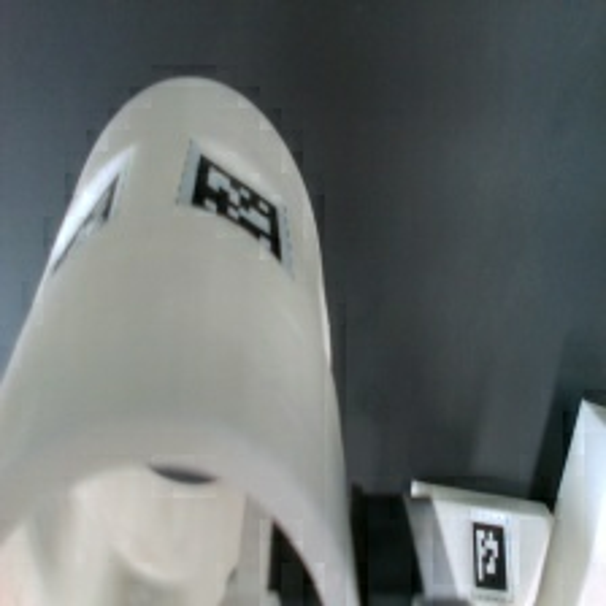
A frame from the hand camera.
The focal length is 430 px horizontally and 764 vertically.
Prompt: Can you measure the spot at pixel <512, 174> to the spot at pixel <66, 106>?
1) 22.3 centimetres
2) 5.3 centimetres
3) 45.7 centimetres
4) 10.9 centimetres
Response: 1

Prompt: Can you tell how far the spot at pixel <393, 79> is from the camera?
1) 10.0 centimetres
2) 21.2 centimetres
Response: 2

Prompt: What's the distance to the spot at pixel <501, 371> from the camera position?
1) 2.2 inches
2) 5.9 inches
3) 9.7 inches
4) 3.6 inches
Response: 3

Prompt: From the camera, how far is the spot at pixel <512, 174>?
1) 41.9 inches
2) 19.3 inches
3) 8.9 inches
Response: 3

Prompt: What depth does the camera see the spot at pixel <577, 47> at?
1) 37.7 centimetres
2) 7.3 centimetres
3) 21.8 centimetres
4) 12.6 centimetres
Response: 3

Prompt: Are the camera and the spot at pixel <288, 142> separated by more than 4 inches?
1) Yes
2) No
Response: 1

